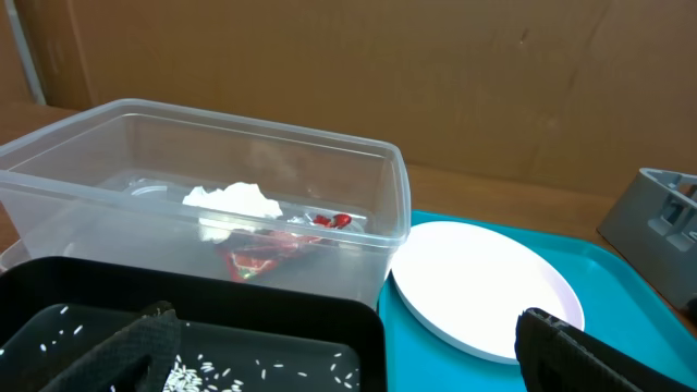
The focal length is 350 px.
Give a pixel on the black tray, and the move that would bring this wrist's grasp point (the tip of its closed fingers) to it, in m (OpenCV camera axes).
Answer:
[218,303], offset (-0.099, 0.047, 0.173)

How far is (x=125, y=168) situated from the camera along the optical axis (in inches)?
16.26

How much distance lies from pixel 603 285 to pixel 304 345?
0.350 m

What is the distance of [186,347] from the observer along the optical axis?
0.258m

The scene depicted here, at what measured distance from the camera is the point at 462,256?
39.4cm

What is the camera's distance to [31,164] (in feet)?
0.927

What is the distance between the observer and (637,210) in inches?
18.41

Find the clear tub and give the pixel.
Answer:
(109, 142)

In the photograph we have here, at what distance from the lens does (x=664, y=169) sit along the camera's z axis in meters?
0.601

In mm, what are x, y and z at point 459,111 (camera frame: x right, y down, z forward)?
(178, -139, 577)

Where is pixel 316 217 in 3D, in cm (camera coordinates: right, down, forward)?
(-3.8, 2.3, 40.6)

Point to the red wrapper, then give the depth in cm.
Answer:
(267, 253), 25.8 cm

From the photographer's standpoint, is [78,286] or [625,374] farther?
[78,286]

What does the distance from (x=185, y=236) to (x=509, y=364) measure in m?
0.275

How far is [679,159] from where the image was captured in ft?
1.940

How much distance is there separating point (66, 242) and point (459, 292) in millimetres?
345

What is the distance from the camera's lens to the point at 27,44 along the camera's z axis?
58.5 cm

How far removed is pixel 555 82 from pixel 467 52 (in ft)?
0.483

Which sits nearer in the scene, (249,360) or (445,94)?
(249,360)

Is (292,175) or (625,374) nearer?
(625,374)
